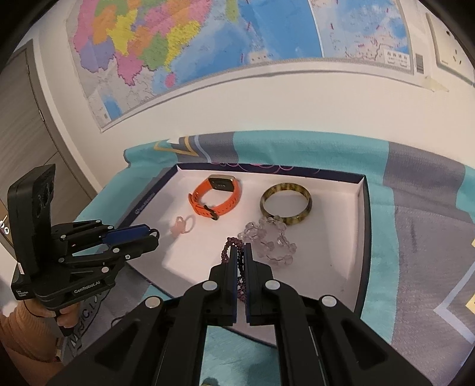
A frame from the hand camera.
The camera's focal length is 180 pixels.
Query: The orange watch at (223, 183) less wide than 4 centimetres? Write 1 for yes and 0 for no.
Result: 0
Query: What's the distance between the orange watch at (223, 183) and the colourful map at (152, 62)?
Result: It's about 30.5 centimetres.
